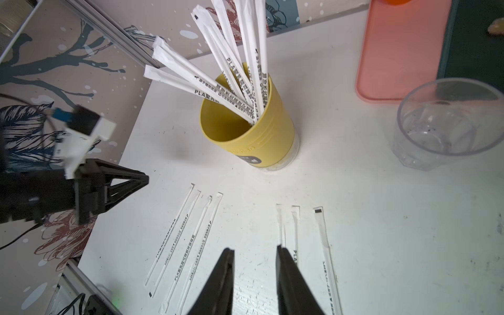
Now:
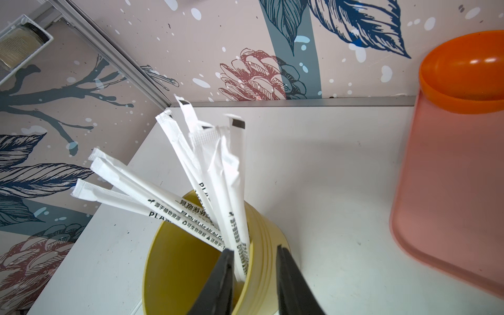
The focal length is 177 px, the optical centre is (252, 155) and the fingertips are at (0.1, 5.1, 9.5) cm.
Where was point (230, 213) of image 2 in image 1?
[256, 50]
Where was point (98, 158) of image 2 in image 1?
[158, 46]
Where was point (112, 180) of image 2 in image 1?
[169, 63]
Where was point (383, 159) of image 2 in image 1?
[350, 52]
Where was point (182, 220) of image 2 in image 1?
[217, 92]
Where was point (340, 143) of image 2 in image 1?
[318, 50]
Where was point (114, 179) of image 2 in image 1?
[170, 61]
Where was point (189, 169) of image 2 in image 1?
[219, 47]
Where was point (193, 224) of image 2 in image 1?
[225, 95]
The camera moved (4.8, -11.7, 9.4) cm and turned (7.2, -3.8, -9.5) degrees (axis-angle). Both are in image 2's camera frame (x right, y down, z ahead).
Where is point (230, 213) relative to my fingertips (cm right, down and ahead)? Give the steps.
Match in image 1: (256, 50)
Lens distortion: small, but non-square pixels can throw off triangulation
Estimated depth ≈ 11.1 cm
Right of the camera ≈ -1.4 cm
Down from the camera ≈ 3.4 cm
Offset = (right, down, depth) - fingertips = (-1.4, 3.4, 11.1) - (0.1, 5.1, 9.5) = (-1.5, -1.7, 1.6) cm
Between the fingers? no
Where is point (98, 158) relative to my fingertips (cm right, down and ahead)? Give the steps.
Match in image 1: (158, 46)
Lens distortion: small
Without the rotation = (158, 46) rotated by (-7.2, 3.8, 9.5) degrees = (194, 66)
Disparity in x = 194 - 98 = 96 px
Pixels from centre = 194 - 252 = -58 px
Depth = (focal length * move right - pixels from centre * move ahead) / disparity = (177 * 4.8 - (-58) * 9.4) / 96 = (849.6 - (-545.2)) / 96 = 1394.8 / 96 = 14.5 cm
Right of the camera = (x - centre x) * depth / focal length = (98 - 252) * 14.5 / 177 = -12.6 cm
Down from the camera = (y - centre y) * depth / focal length = (158 - 155) * 14.5 / 177 = 0.2 cm
Offset = (right, down, depth) - fingertips = (-12.6, 0.2, 14.5) - (0.1, 5.1, 9.5) = (-12.7, -4.9, 5.0) cm
Between the fingers? no
